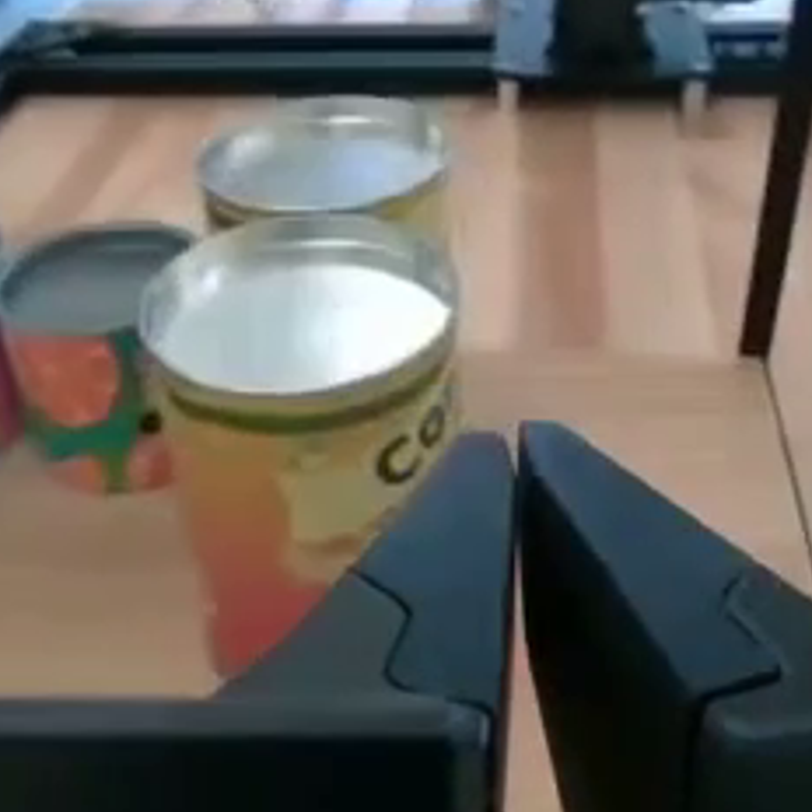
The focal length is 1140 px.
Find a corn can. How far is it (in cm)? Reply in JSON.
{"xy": [344, 155], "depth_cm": 30.0}
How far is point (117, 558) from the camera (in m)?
0.314
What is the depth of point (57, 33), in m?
0.750
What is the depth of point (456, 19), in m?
0.755
